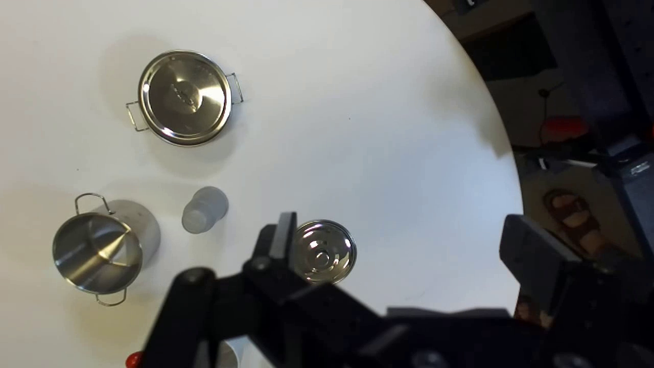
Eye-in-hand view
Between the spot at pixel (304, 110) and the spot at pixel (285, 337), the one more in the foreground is the spot at pixel (285, 337).
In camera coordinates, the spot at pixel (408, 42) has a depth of 18 inches.
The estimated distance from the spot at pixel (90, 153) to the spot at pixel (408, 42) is 16 inches.
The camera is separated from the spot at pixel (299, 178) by 19 inches.
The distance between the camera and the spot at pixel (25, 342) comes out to 20 inches.
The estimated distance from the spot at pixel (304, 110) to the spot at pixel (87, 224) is 12 inches.
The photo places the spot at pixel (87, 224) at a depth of 18 inches.
